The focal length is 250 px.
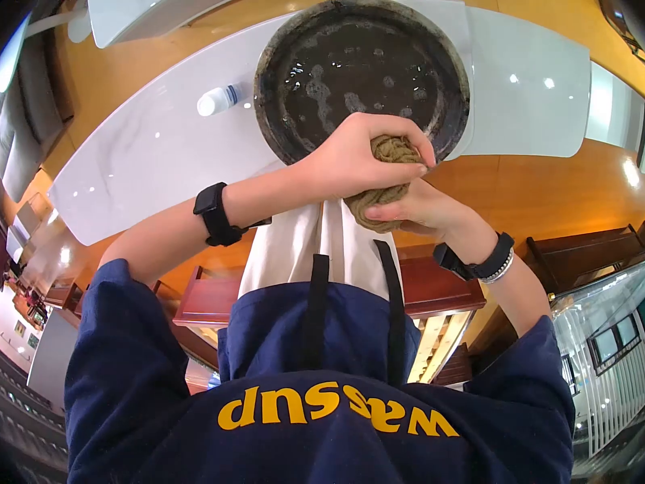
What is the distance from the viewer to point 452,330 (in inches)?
50.42

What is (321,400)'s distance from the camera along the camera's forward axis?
157mm

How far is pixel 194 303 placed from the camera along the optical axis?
4.677 feet

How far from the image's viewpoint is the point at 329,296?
1.383 ft

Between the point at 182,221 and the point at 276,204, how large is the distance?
8.5cm

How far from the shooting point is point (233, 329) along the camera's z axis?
403 millimetres

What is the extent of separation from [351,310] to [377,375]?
120mm

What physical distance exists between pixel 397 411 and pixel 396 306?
11.01 inches

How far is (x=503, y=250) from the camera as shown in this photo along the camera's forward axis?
0.231 metres

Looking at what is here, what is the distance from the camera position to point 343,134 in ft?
0.617

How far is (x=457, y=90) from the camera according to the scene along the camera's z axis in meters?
0.334

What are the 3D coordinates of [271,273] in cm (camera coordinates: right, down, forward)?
(-10.4, 6.4, 49.4)

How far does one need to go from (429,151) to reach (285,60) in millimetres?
336

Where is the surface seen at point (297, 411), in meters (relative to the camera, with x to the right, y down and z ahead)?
(-0.019, 0.123, 0.150)

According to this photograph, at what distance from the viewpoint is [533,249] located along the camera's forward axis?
1.235 metres

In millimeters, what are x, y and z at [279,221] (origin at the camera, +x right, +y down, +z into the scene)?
(-102, -49, 594)

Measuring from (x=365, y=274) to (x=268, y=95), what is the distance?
0.379 metres

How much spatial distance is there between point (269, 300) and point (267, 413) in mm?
269
